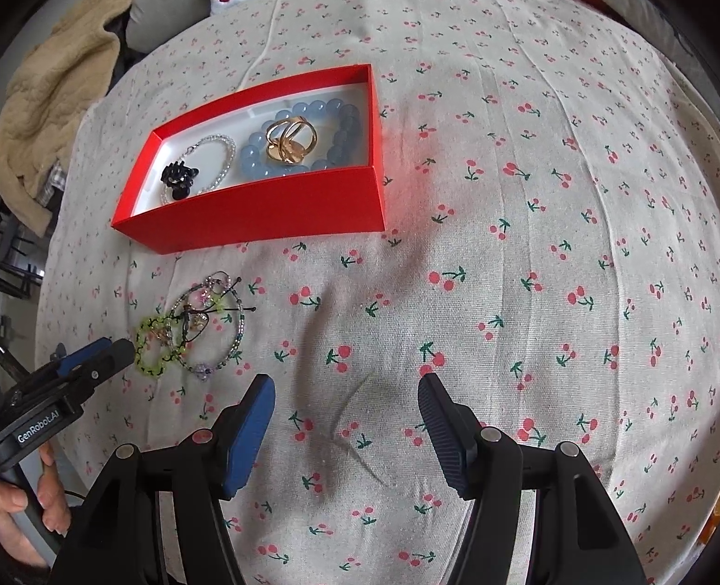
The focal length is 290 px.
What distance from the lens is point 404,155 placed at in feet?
0.56

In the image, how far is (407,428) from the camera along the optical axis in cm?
12.2

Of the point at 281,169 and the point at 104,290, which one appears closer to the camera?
the point at 281,169

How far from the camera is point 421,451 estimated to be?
11.6 cm

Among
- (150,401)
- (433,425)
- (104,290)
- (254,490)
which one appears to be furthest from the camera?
(104,290)

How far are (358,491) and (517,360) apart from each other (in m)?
0.10

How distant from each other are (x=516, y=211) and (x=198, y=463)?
0.18 m

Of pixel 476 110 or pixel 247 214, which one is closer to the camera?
pixel 247 214

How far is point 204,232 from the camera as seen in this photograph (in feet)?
0.53

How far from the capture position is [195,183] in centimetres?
15.9

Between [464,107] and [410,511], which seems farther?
[464,107]

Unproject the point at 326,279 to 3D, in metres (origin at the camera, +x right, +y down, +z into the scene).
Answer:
(-0.019, -0.007, 0.160)

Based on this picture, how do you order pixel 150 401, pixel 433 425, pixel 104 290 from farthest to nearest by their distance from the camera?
pixel 104 290 → pixel 150 401 → pixel 433 425

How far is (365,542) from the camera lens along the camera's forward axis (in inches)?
4.16

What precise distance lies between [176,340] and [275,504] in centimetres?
12.5

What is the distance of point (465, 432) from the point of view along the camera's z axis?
0.243 ft

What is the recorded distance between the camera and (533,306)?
0.423 feet

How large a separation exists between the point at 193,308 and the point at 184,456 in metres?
0.13

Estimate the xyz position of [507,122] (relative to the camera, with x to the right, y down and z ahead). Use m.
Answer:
(0.109, -0.127, 0.163)

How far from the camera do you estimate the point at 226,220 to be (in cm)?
14.7

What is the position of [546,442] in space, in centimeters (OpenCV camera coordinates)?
(9.6, 7.4, 10.6)

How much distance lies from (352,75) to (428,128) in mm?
65

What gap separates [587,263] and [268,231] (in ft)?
0.63
